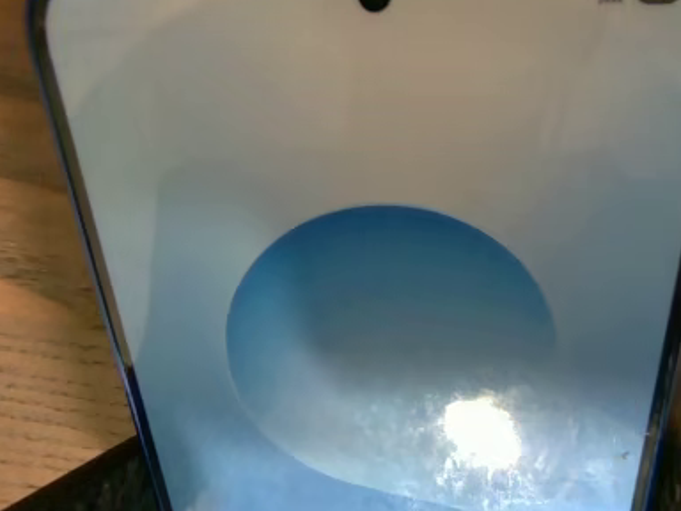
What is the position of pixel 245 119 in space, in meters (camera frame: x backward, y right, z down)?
(-0.068, -0.011, -0.015)

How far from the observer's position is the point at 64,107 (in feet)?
0.236

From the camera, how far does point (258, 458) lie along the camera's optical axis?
88mm

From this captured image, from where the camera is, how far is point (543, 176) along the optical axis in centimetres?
6.5

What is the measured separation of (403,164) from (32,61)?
0.047 meters

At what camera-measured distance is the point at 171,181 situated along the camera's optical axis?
2.87 inches

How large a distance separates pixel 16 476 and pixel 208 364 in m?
0.049

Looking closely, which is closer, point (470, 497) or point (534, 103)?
point (534, 103)

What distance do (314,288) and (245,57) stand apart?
29mm

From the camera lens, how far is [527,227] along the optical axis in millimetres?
68

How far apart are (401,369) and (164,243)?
0.115 ft

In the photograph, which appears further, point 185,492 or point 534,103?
point 185,492

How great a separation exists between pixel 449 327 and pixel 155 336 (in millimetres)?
40

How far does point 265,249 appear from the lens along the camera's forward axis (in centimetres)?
7.4

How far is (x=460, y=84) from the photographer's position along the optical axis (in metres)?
0.062

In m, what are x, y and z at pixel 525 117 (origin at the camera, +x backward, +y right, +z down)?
(-0.063, 0.021, -0.015)

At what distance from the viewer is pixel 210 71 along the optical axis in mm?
67

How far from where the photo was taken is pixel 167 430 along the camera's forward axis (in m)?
0.089

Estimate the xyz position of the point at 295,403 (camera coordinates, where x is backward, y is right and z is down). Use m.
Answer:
(-0.083, -0.006, 0.021)

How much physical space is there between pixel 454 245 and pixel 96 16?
48 mm
